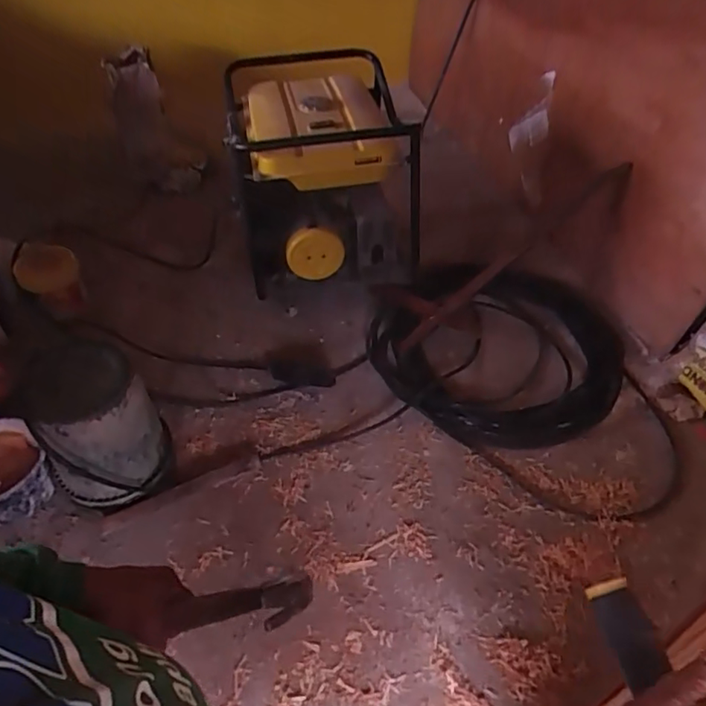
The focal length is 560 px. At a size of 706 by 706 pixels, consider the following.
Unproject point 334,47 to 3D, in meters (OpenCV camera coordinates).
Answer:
(-0.059, -0.951, 1.740)

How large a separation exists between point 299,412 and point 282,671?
0.708 m

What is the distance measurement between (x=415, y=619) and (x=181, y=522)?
0.643 metres

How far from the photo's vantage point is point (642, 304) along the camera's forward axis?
1.824 m

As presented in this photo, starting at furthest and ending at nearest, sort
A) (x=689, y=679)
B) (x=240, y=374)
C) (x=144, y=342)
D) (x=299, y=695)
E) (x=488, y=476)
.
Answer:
(x=144, y=342), (x=240, y=374), (x=488, y=476), (x=299, y=695), (x=689, y=679)

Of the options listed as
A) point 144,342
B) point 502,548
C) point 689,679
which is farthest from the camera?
point 144,342

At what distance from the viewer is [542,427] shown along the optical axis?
1630 mm

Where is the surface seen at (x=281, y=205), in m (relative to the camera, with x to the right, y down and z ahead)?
(-0.217, -0.451, 1.704)

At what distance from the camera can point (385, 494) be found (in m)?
1.541

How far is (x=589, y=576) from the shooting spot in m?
1.331

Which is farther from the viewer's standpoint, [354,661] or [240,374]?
[240,374]

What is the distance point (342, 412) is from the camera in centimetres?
172.8

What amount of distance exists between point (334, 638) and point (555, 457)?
30.37 inches

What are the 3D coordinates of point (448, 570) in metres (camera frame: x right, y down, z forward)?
(0.238, 0.542, 1.391)

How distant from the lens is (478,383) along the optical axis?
180.5cm

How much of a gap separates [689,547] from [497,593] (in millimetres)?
474

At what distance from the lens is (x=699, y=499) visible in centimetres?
146.1

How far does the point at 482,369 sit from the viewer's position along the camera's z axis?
1803mm

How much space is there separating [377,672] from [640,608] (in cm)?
61.7

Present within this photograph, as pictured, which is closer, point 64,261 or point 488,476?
point 488,476

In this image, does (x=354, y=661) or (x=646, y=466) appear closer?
(x=354, y=661)

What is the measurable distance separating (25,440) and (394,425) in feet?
3.287

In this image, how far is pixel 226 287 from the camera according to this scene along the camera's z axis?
2078 mm
